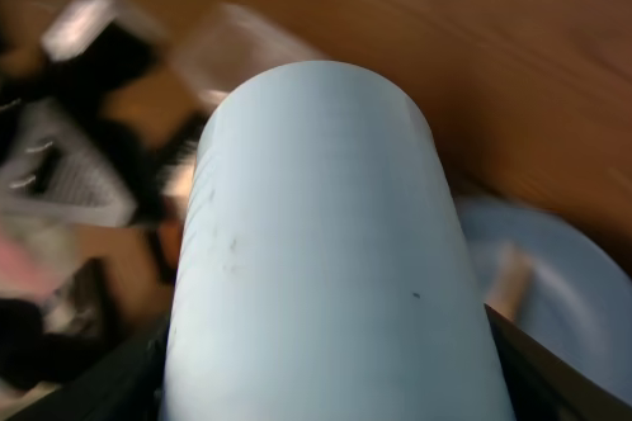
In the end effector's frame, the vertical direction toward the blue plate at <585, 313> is down.
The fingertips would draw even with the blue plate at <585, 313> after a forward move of 0.156 m.
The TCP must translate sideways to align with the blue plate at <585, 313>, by 0.191 m to the right.
